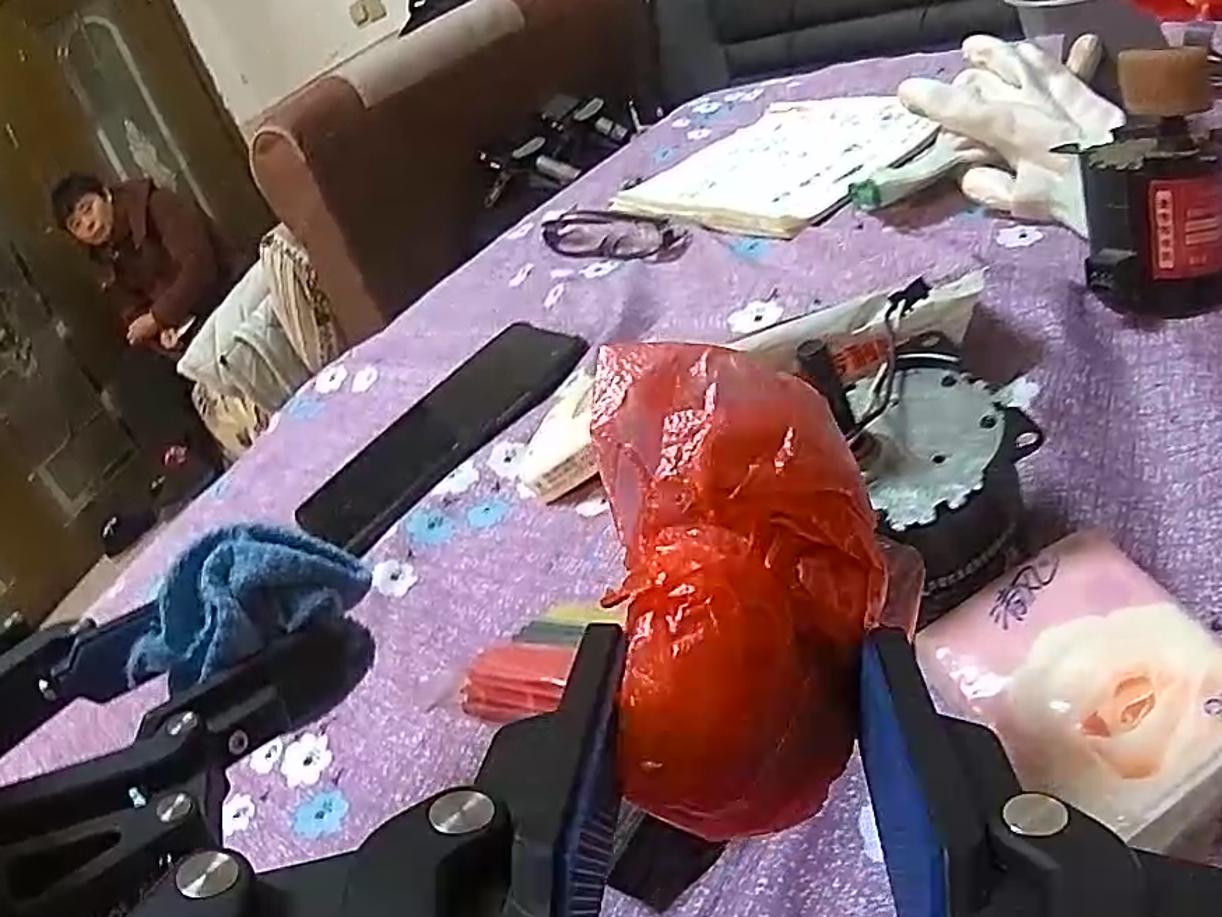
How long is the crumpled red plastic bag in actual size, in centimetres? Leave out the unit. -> 7.3
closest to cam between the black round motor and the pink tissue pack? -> pink tissue pack
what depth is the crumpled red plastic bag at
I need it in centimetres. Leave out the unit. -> 11.0
